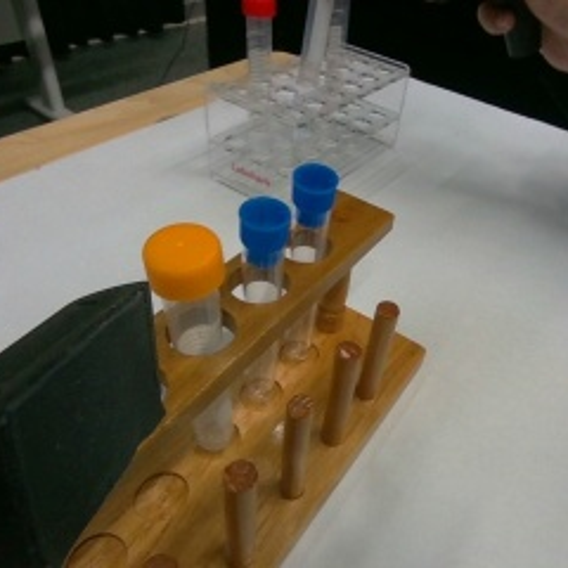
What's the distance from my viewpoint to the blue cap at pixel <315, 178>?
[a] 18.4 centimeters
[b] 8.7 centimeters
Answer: a
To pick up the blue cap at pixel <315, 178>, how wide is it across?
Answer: 1.4 centimeters
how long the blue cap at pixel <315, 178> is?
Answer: 2.2 centimeters
